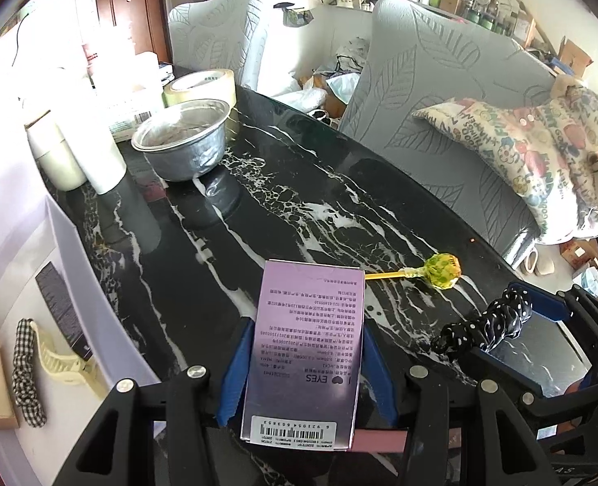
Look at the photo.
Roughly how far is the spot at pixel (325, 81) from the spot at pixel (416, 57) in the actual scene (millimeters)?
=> Best guess: 1427 millimeters.
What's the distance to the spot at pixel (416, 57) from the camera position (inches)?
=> Close to 11.4 inches.
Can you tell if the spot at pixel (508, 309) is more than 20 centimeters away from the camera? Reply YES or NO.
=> NO
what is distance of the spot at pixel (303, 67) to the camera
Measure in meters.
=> It's about 1.753 meters away.
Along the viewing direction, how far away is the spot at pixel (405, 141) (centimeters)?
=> Around 36.1 centimeters.
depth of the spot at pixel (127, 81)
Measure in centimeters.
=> About 22.2 centimeters.
